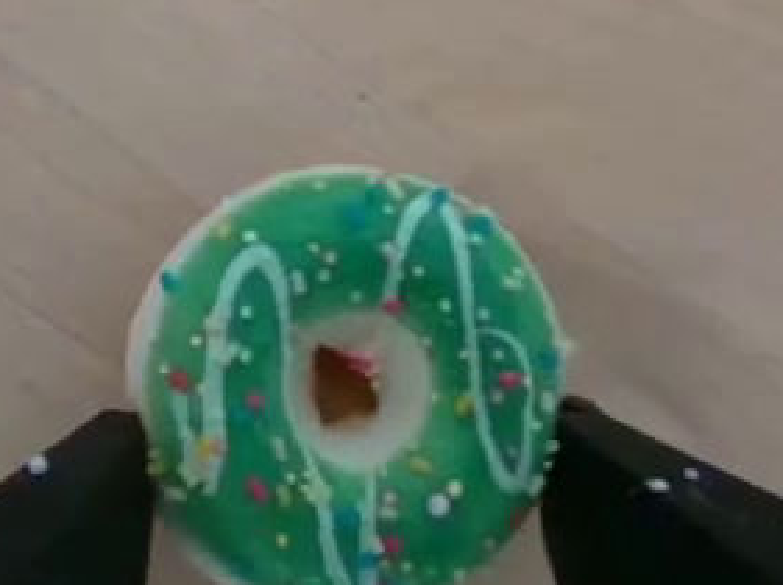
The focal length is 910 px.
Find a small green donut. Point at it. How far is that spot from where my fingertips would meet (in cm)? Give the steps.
Where the fingertips would meet: at (349, 437), depth ≈ 10.9 cm
Small green donut: at (349, 268), depth ≈ 9.2 cm
Ahead = object depth - fingertip depth = 9.2 - 10.9 = -1.7 cm
Right of the fingertips ≈ -0.2 cm
Down from the fingertips ≈ -2.0 cm
Distance = sqrt(ahead^2 + right^2 + down^2) = sqrt((-1.7)^2 + (-0.2)^2 + (-2.0)^2) = 2.6 cm
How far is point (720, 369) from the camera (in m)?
0.113
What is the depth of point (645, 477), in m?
0.082
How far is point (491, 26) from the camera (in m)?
0.114
